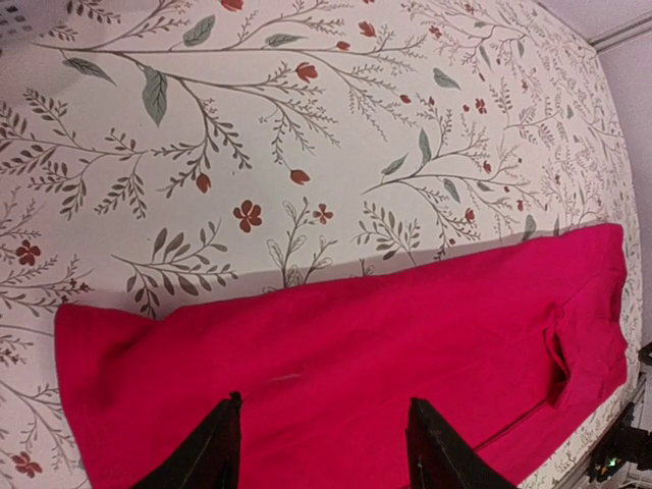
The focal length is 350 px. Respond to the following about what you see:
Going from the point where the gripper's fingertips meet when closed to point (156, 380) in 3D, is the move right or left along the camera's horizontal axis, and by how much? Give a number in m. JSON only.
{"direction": "left", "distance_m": 0.080}

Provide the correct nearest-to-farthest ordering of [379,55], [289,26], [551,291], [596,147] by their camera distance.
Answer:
1. [289,26]
2. [379,55]
3. [551,291]
4. [596,147]

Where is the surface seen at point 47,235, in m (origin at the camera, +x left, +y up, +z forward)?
(0.146, 0.002, 0.144)

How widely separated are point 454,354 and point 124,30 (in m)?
0.309

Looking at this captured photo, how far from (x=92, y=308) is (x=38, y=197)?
0.069 m

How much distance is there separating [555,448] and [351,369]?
1.099ft

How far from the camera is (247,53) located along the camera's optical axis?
19.7 centimetres

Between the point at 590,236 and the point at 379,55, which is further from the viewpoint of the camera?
the point at 590,236

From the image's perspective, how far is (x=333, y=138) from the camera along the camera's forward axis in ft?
0.710

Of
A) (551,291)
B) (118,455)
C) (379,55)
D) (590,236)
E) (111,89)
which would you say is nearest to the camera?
(118,455)

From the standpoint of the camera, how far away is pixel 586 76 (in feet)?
1.407

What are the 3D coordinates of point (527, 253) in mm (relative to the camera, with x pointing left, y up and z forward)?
(-181, -12, 272)

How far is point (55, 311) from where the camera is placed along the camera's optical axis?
14.3cm

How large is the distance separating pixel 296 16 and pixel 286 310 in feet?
0.654

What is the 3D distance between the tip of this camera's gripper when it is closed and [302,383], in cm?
9.2

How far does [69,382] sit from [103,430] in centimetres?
3.0

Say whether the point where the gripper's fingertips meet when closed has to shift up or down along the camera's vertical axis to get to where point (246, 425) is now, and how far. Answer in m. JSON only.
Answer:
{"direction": "down", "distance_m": 0.051}

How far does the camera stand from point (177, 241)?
0.174 m

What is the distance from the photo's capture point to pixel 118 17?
16.3 cm

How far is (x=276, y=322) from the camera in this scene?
174 mm

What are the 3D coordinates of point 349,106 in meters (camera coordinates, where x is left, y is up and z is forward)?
(-0.018, 0.091, 0.224)

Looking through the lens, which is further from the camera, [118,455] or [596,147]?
[596,147]

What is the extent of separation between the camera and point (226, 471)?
0.078m

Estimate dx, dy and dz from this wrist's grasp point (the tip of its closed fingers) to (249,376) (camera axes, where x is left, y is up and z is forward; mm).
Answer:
(39, -19, 75)

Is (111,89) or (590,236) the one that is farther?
(590,236)

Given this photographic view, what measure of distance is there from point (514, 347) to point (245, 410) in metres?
0.239

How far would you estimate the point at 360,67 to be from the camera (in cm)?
23.0
